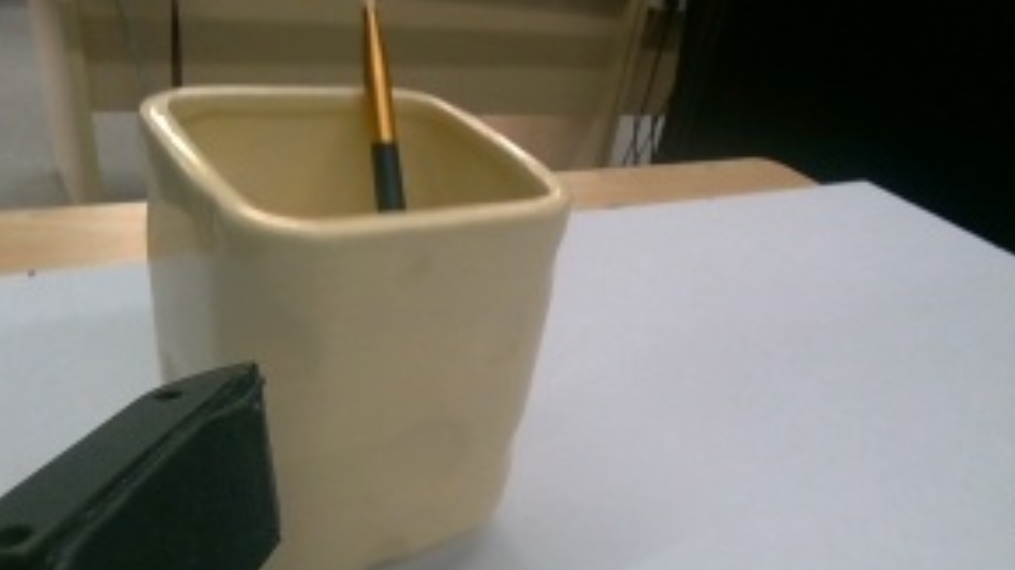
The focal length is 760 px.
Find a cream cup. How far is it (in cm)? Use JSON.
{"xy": [355, 330], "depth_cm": 15.7}
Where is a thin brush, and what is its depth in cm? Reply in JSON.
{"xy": [379, 103], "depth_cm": 21.2}
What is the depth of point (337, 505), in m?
0.18
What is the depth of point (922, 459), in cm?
32.5
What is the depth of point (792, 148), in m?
1.32
